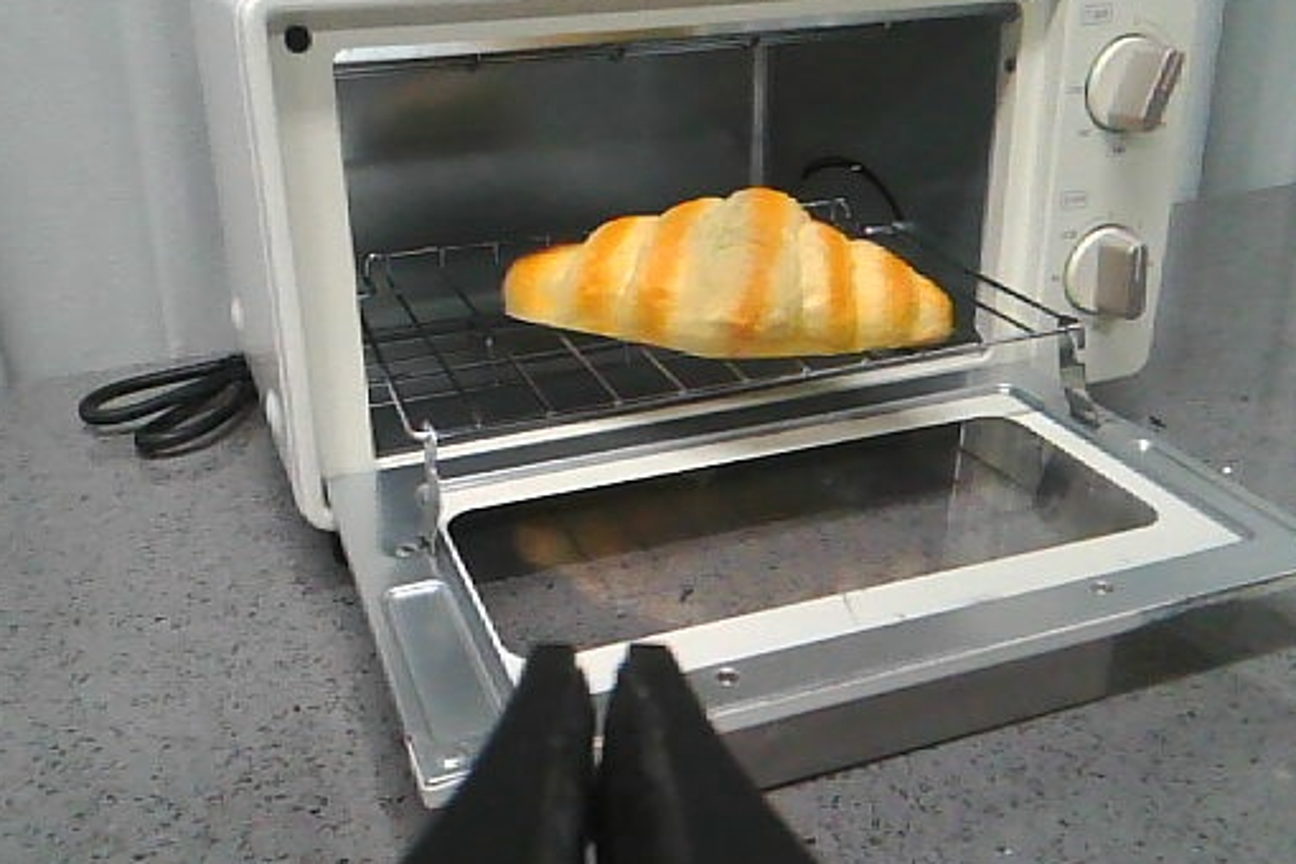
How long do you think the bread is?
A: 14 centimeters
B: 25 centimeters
A: 14 centimeters
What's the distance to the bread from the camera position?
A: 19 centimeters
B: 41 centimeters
B: 41 centimeters
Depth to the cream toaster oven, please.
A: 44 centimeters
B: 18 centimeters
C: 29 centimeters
A: 44 centimeters
